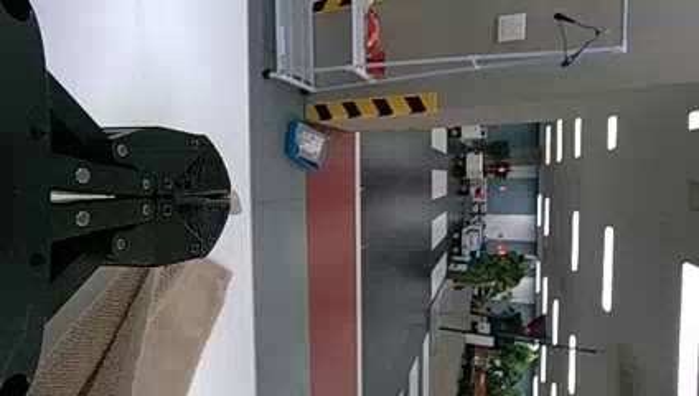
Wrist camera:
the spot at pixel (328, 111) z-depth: 2.2 metres
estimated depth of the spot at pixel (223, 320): 0.4 metres
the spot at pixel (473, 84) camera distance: 1.8 metres
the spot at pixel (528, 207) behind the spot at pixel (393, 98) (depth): 11.2 metres
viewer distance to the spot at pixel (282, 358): 2.1 metres
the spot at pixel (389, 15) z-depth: 2.0 metres
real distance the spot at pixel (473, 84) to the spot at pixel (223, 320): 1.7 metres
